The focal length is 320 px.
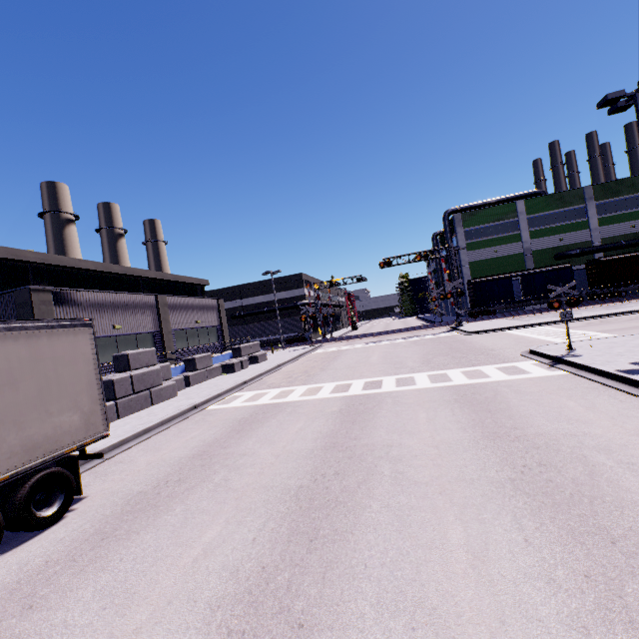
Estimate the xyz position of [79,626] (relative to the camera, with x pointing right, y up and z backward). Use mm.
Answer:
(-2851, -3645, -3793)

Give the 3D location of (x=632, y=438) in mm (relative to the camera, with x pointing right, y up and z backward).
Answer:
(5993, -2284, -6117)

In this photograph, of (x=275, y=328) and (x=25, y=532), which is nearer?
(x=25, y=532)

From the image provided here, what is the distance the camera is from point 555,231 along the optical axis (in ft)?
140

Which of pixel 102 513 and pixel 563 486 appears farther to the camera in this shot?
pixel 102 513

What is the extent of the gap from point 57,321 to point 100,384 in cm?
172

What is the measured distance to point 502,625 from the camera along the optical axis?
3.05 m

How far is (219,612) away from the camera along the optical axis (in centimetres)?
369

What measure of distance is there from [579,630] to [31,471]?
28.5 ft

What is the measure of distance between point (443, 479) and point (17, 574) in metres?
7.00

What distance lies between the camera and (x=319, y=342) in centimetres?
4128

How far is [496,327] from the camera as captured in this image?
27.0 meters

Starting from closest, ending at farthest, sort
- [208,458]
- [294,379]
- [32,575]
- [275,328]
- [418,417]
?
[32,575]
[208,458]
[418,417]
[294,379]
[275,328]

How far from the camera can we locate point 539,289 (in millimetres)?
38781

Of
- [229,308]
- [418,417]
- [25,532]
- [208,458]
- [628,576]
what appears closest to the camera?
[628,576]

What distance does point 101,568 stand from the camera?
4762 millimetres

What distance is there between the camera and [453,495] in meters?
5.20

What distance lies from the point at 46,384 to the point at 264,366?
18.9m

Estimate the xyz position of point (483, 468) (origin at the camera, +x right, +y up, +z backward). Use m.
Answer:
(3.02, -2.74, -5.88)

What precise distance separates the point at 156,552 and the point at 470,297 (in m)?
44.3

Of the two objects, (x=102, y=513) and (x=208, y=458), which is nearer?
(x=102, y=513)

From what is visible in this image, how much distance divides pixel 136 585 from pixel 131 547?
102 cm

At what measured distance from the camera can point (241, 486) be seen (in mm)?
6633
